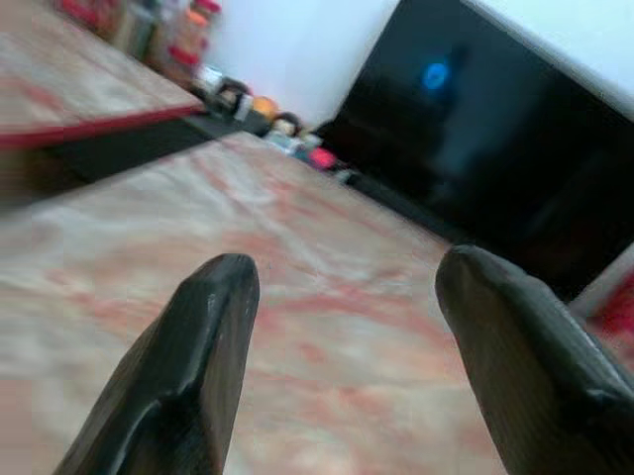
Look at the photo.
(1) Which one is closer up, the surface at (67, 364) or the surface at (263, 220)?
Solution: the surface at (67, 364)
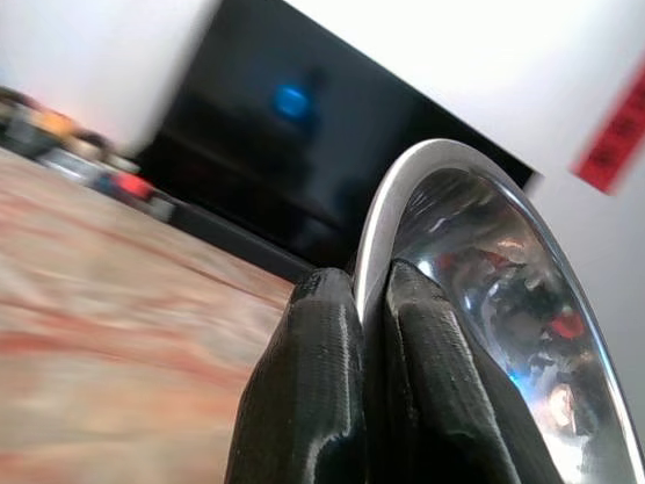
(2) Which one is closer up, the surface at (430, 336) or the surface at (520, 370)?
Solution: the surface at (430, 336)
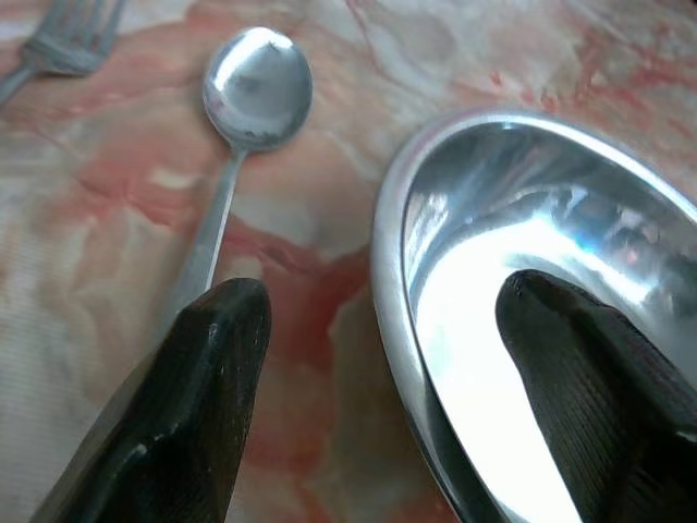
(3) Which one is closer up, the surface at (25, 244) or the surface at (253, 344)?
Solution: the surface at (253, 344)
